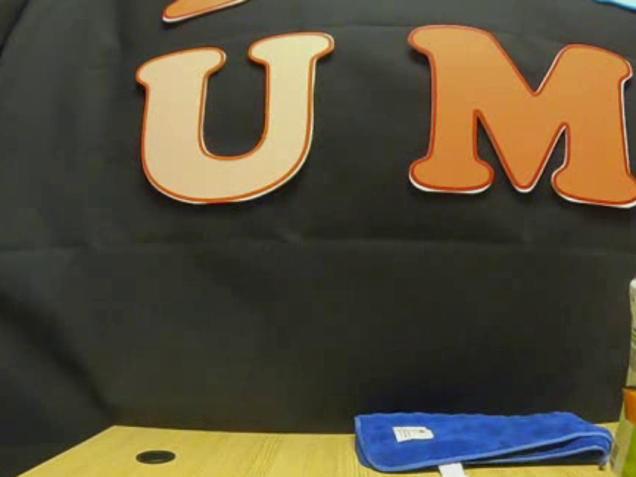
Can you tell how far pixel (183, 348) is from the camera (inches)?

27.3

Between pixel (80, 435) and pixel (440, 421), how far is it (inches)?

24.0

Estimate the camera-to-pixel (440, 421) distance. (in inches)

23.7

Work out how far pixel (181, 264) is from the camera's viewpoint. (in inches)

27.4

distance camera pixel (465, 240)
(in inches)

25.7

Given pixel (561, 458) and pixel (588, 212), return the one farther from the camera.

pixel (588, 212)

